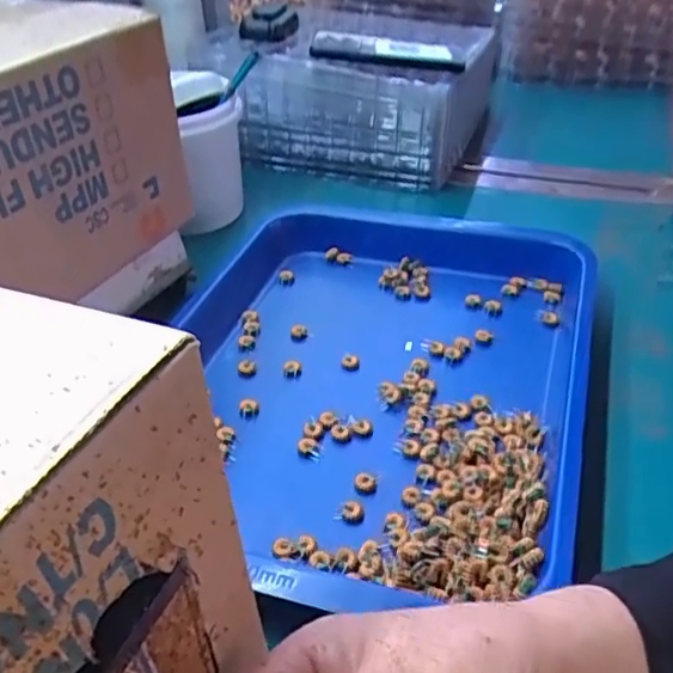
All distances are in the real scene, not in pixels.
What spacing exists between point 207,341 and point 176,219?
0.099m

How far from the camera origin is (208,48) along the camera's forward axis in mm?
764

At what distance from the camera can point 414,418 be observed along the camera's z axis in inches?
18.37

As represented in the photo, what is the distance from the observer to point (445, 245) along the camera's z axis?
0.613 meters

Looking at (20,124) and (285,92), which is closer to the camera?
(20,124)

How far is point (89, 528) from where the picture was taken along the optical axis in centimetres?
15.5

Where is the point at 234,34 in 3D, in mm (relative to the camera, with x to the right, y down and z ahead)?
(-113, -337, 788)

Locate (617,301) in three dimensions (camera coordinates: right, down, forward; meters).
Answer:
(0.229, -0.028, 0.559)

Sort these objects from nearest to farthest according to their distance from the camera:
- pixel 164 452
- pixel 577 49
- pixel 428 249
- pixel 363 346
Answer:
pixel 164 452
pixel 363 346
pixel 428 249
pixel 577 49

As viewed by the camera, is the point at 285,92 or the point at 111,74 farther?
the point at 285,92

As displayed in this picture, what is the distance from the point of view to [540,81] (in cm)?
104.3

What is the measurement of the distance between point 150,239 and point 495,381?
279 mm

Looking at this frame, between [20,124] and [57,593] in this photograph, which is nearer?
[57,593]

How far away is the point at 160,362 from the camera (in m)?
0.172

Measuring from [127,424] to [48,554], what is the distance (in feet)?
0.104

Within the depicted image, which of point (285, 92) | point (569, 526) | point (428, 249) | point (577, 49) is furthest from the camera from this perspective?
point (577, 49)

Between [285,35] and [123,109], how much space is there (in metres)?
0.368

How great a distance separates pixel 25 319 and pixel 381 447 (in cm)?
30.2

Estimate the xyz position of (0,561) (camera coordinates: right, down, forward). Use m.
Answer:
(-0.064, 0.043, 0.133)

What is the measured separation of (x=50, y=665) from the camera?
0.148 m

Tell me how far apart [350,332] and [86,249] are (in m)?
0.203

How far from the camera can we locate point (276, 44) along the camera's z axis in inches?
30.21

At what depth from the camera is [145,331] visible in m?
0.181
